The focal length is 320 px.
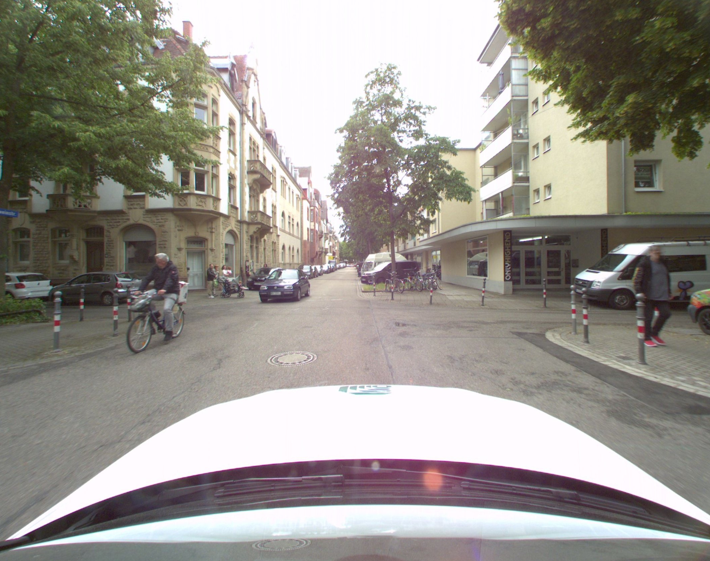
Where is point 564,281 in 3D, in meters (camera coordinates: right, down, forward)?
(10.93, 0.03, 16.69)

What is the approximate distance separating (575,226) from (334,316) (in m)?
12.1

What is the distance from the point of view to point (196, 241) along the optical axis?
75.3ft

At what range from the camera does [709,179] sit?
13.9m

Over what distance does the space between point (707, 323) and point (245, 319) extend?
1060 centimetres

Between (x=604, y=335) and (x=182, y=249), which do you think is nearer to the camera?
(x=604, y=335)

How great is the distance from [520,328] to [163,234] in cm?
1790

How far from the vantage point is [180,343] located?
20.6 ft

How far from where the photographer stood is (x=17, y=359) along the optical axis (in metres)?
5.47

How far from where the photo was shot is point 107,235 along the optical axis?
18172 mm

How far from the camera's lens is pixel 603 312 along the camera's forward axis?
1004 centimetres

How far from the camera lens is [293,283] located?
45.9 ft

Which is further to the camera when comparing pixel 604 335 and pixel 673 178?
pixel 673 178

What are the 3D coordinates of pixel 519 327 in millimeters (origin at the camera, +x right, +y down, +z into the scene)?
(3741, 1047, 7384)

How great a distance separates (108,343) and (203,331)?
1668mm

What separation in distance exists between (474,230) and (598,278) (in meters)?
5.70

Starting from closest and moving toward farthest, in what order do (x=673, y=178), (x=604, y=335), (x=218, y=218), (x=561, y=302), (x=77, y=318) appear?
(x=604, y=335), (x=77, y=318), (x=561, y=302), (x=673, y=178), (x=218, y=218)

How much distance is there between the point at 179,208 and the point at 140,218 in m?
2.47

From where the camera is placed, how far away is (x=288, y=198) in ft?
126

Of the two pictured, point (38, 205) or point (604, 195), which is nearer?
point (604, 195)

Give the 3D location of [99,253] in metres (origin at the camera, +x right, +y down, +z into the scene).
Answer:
(-15.37, -1.60, 19.70)

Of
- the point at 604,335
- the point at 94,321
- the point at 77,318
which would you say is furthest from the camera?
the point at 77,318

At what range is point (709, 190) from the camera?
1396 centimetres
